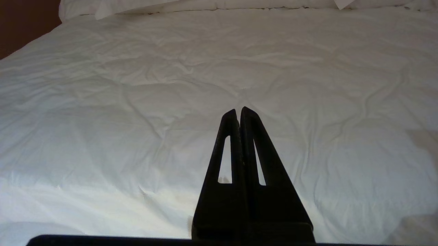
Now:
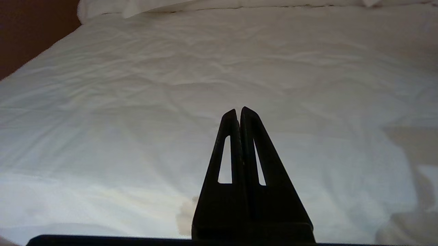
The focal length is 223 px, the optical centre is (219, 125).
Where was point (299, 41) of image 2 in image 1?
[267, 42]
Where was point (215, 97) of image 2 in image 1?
[171, 98]
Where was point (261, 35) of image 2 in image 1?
[231, 36]
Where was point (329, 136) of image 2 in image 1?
[272, 136]
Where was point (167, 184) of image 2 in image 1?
[108, 182]
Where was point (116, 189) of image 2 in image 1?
[60, 187]
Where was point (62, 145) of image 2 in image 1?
[12, 144]
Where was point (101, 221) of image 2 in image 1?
[49, 218]
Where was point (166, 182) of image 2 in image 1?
[108, 181]
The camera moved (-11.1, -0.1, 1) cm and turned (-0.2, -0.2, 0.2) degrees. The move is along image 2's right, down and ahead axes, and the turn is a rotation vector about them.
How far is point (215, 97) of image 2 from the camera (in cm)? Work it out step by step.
Match in image 1: (171, 98)
Lens distortion: small
Without the rotation = (171, 98) rotated by (0.2, 0.2, -0.2) degrees = (172, 97)
Parallax in x = 172 − 215 = -43 px
Pixels from centre = 172 − 219 = -47 px
Depth = (focal length × move right − pixels from centre × move ahead) / parallax = (223 × (-11.1) − (-47) × 1) / (-43) = (-2475.3 − (-47)) / (-43) = -2428.3 / (-43) = 56.5 cm
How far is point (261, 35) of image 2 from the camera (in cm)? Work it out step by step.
Match in image 1: (231, 36)
Lens distortion: small
Without the rotation = (231, 36) rotated by (0.2, 0.2, -0.2) degrees = (231, 35)
Parallax in x = 231 − 261 = -30 px
Pixels from centre = 231 − 219 = 12 px
Depth = (focal length × move right − pixels from centre × move ahead) / parallax = (223 × (-11.1) − 12 × 1) / (-30) = (-2475.3 − 12) / (-30) = -2487.3 / (-30) = 82.9 cm
